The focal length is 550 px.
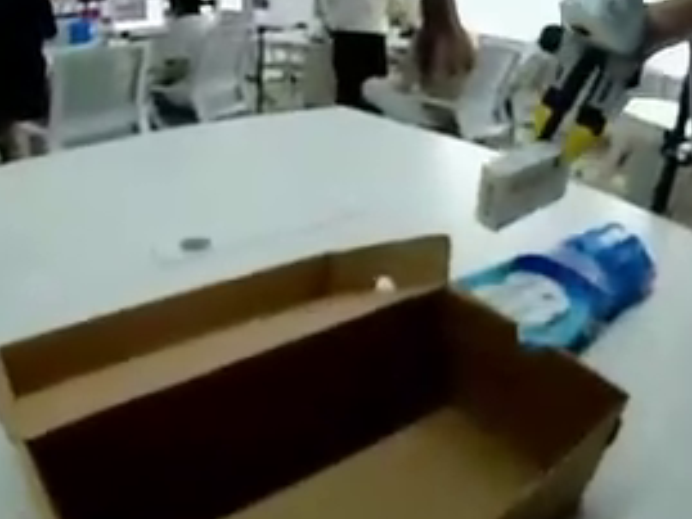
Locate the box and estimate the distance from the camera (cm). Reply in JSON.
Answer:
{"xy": [317, 510], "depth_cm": 30.3}

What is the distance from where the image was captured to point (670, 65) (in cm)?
365.7

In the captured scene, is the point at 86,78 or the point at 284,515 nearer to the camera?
the point at 284,515

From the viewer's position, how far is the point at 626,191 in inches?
91.37

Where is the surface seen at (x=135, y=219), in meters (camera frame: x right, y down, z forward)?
(-0.281, -0.056, 0.690)

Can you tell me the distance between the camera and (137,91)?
219.0cm

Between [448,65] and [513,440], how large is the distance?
2509mm

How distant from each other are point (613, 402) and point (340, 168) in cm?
69.2

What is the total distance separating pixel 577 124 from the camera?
0.491m

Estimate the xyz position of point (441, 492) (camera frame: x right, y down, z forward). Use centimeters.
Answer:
(6.2, 14.7, 32.1)

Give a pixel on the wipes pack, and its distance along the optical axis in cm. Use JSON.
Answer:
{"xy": [564, 286], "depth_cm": 51.2}

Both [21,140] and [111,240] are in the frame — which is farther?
[21,140]

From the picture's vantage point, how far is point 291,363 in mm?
315

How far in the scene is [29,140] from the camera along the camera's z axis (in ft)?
6.691

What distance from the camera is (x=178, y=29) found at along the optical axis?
261.8 cm

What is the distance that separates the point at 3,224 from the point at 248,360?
0.579 metres

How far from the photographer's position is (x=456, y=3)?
2525 millimetres

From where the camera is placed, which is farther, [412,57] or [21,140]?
[412,57]

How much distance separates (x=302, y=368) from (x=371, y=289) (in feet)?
0.501
